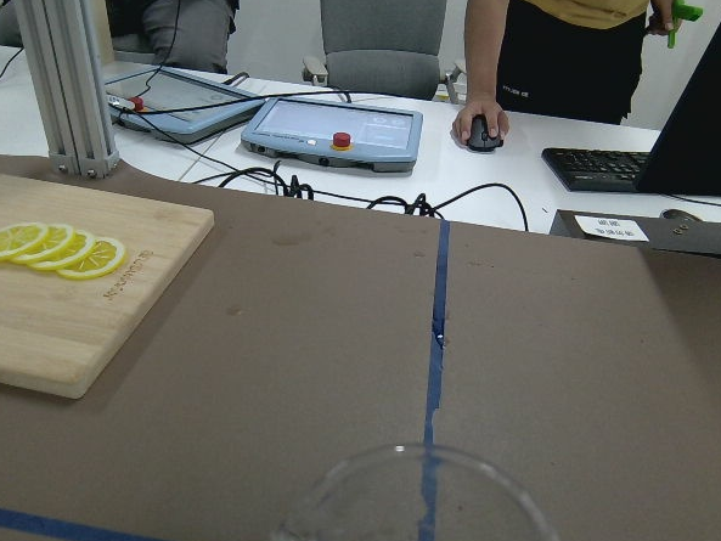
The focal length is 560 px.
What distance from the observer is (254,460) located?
35.3 centimetres

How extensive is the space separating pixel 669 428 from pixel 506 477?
0.14 metres

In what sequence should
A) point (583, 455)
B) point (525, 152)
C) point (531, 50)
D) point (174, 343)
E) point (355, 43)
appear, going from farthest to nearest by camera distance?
1. point (355, 43)
2. point (531, 50)
3. point (525, 152)
4. point (174, 343)
5. point (583, 455)

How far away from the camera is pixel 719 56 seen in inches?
20.65

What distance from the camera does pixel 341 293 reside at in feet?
1.63

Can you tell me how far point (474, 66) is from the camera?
1.15 m

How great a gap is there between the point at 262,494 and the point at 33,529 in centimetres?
12.4

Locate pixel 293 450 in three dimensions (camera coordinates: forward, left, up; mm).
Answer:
(361, 43, -116)

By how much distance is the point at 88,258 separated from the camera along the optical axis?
470 millimetres

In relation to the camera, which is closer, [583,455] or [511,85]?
[583,455]

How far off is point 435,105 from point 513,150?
0.790 ft

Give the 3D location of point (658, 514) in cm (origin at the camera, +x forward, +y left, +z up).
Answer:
(34.6, -18.4, -15.1)

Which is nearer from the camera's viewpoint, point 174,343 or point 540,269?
point 174,343

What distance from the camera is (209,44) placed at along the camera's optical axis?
135.9cm

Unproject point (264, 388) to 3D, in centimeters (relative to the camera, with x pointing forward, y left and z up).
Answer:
(40.2, 6.9, -8.5)

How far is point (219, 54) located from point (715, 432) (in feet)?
4.30

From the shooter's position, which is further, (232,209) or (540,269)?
(232,209)

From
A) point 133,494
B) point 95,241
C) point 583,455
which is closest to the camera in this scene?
point 133,494

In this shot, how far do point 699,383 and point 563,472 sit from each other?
6.43 inches

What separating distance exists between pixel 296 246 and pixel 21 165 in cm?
32.9

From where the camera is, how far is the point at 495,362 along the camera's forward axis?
0.44 meters

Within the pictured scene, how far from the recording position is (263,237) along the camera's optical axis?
556 mm

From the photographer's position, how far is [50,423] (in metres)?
0.36
